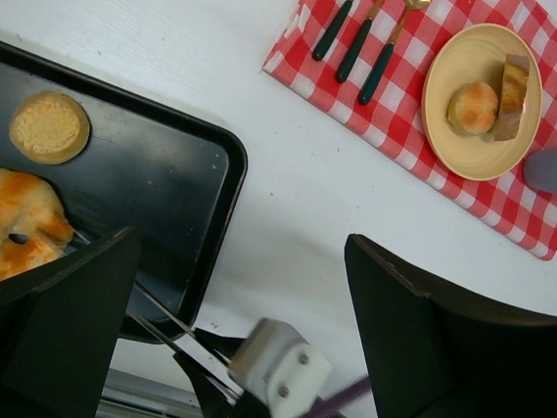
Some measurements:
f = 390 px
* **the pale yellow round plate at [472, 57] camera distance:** 19.6in
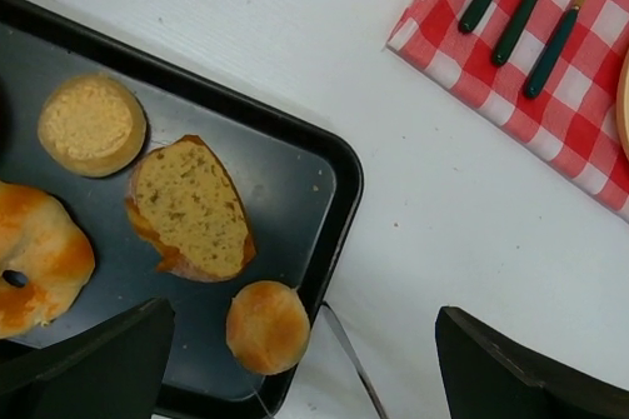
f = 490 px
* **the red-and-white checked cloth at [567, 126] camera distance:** 16.5in
